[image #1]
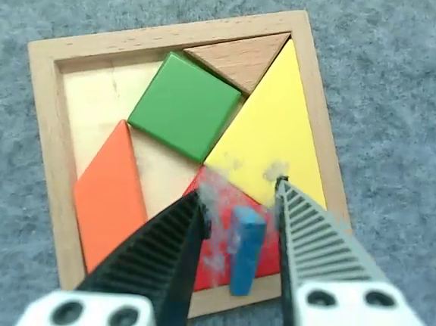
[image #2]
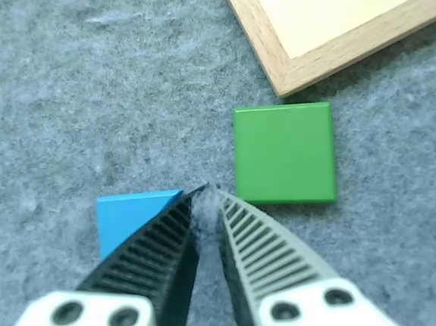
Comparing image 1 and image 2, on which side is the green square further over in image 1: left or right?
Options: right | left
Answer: left
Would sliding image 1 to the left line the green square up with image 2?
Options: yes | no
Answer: no
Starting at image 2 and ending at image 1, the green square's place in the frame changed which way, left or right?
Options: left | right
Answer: left
